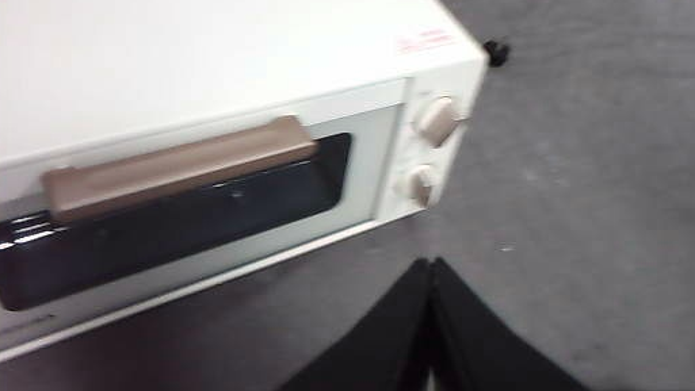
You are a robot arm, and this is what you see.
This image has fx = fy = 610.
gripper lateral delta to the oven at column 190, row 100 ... 13.1 cm to the left.
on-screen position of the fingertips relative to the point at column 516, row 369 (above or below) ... Above.
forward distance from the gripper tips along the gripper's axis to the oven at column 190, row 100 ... 22.0 cm.
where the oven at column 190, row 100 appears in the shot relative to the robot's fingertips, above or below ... Above.
